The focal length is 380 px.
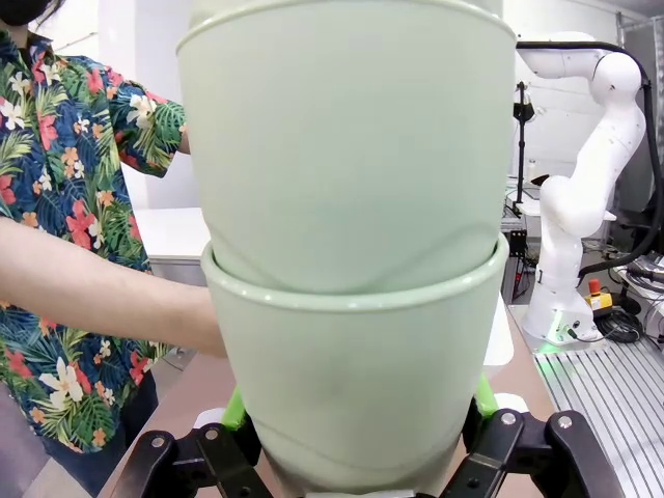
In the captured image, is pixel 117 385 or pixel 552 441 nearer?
pixel 552 441

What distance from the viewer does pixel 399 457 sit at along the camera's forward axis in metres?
0.088

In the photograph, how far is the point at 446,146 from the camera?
0.062 m

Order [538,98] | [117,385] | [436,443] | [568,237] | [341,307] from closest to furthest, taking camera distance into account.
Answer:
[341,307]
[436,443]
[117,385]
[568,237]
[538,98]

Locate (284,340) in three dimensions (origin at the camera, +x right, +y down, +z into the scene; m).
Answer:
(-0.010, 0.017, 0.073)

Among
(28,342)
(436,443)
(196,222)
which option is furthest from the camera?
(196,222)

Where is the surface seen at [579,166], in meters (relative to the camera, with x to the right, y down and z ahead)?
(0.548, -0.201, 0.702)

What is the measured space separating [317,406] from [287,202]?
0.045 m

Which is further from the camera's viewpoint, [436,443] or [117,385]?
[117,385]

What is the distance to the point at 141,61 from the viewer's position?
5.085ft

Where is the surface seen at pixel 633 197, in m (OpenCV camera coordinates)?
(3.140, -0.617, 3.030)

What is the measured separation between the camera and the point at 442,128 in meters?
0.061

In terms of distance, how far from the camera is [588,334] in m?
0.814

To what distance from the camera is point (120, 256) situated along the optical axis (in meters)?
0.589

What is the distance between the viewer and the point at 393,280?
0.226 ft

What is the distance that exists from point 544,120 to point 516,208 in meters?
1.808

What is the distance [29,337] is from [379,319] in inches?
21.41

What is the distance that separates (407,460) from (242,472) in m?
0.043

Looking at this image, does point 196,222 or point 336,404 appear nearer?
point 336,404

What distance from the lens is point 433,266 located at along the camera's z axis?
7.0cm

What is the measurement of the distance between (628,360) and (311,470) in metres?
0.999

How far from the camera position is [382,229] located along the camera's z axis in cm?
6.5

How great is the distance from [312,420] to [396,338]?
1.19 inches
